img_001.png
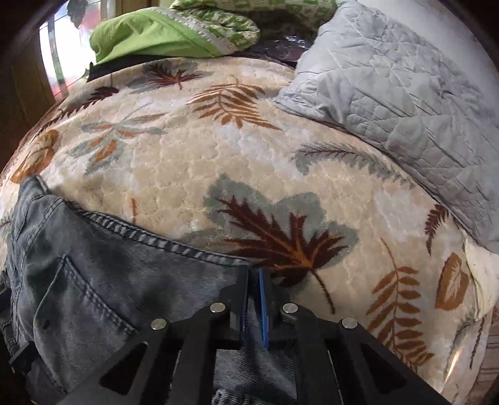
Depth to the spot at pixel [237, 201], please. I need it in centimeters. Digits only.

17.3

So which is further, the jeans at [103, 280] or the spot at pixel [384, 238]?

spot at pixel [384, 238]

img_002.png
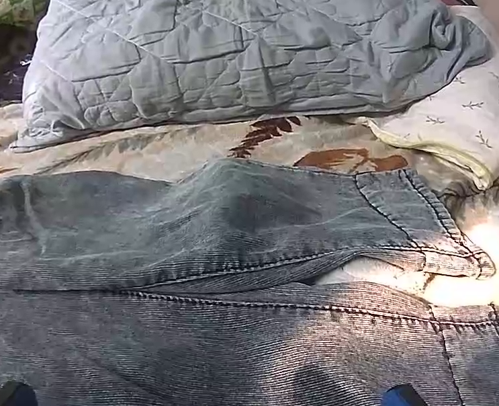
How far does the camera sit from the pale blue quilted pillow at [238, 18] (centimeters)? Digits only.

48.3

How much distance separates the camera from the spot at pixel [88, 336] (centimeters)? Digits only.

21.8

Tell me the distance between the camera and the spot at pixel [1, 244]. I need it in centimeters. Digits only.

26.0

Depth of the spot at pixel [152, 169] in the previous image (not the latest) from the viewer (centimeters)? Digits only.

17.2

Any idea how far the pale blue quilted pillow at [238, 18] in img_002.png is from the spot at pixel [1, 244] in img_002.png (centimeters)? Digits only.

38.1

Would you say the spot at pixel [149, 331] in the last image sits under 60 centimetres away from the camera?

yes

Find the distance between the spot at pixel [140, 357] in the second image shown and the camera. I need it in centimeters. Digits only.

20.4

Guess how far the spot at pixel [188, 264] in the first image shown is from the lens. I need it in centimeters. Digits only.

12.3

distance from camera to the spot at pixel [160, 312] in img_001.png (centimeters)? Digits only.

10.2

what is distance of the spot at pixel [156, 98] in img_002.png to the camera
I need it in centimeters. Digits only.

49.7

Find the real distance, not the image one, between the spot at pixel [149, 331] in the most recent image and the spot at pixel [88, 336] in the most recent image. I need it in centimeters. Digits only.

3.7

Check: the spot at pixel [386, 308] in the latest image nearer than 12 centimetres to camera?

no

